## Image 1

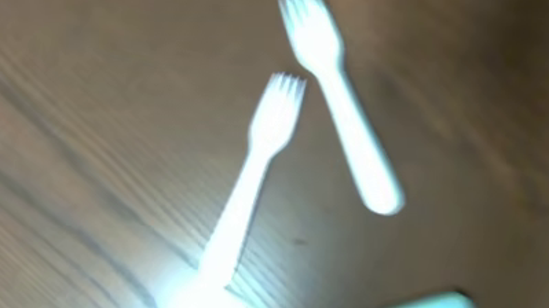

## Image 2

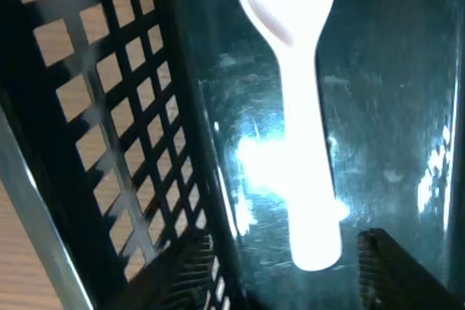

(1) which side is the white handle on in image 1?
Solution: right
